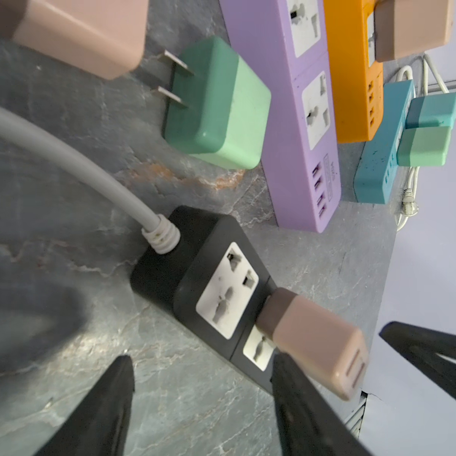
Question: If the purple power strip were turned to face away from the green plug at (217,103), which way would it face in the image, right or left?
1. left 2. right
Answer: 2. right

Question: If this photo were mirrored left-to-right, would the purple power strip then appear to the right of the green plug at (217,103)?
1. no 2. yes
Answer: 1. no

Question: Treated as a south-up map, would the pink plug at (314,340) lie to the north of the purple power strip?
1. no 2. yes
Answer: 2. yes

